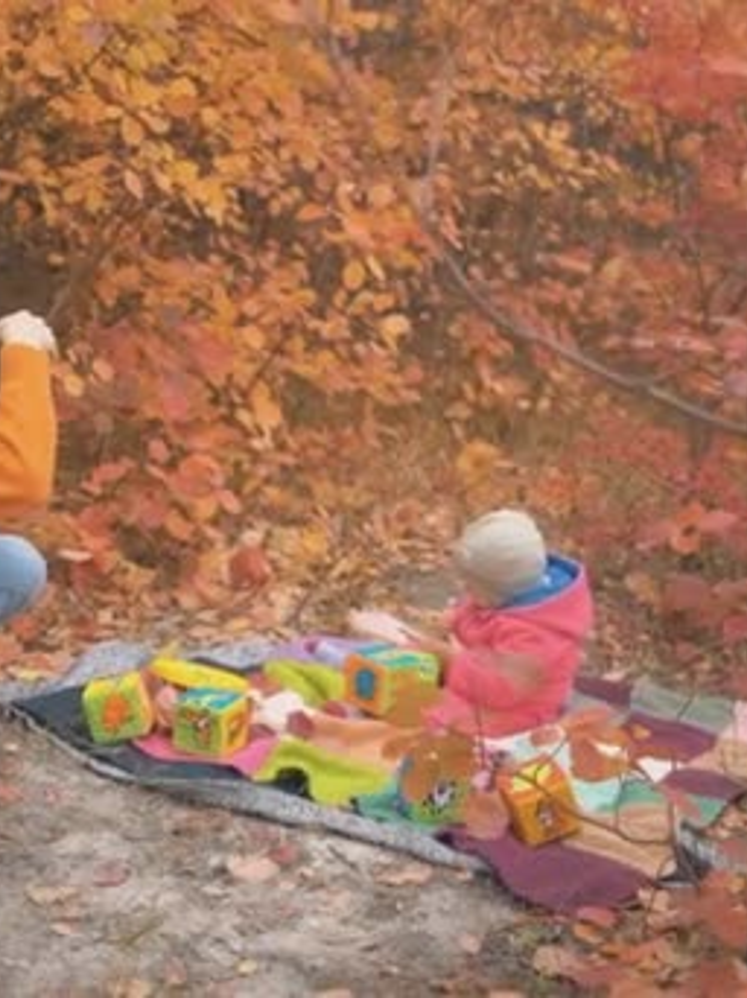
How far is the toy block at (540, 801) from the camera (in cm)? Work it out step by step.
Edge pixels: (526, 760), (553, 843)
True span ≈ 17.1 cm
Span in pixels = √((553 − 526)² + (843 − 760)²) = 87 px
Focal length ≈ 1820 px
Depth = focal length × true span ÷ span in pixels = 1820 × 17.1 ÷ 87 = 357.7 cm
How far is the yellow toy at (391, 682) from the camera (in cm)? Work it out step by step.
Edge pixels: (344, 682), (440, 682)
True span ≈ 22.4 cm
Span in pixels = 440 − 344 = 96 px
Depth = focal length × true span ÷ span in pixels = 1820 × 22.4 ÷ 96 = 424.7 cm
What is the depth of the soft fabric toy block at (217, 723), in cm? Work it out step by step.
Edge pixels: (172, 723), (251, 723)
True span ≈ 17.3 cm
Span in pixels = 251 − 172 = 79 px
Depth = focal length × true span ÷ span in pixels = 1820 × 17.3 ÷ 79 = 398.6 cm
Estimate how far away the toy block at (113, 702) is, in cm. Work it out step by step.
Edge pixels: (83, 716), (153, 700)
True span ≈ 15.8 cm
Span in pixels = √((153 − 83)² + (716 − 700)²) = 72 px
Depth = focal length × true span ÷ span in pixels = 1820 × 15.8 ÷ 72 = 399.4 cm
